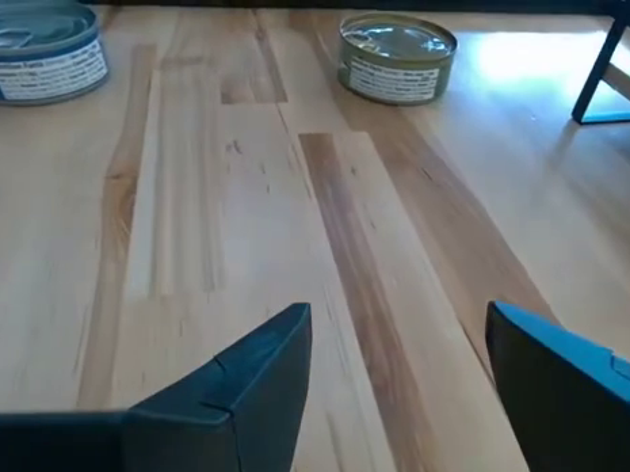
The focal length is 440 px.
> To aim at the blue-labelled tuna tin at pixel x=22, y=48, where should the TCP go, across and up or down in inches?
left by 7.7 inches, then up by 2.9 inches
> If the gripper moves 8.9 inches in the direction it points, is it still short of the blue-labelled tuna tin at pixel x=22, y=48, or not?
no
